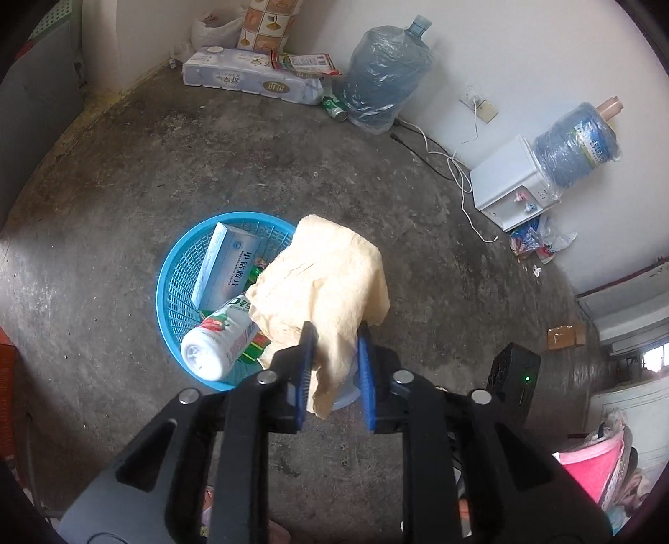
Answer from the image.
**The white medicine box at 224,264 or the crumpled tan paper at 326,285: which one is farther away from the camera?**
The white medicine box.

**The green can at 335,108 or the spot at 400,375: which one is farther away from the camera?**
The green can at 335,108.

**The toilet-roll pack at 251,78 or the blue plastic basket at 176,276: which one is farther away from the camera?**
The toilet-roll pack.

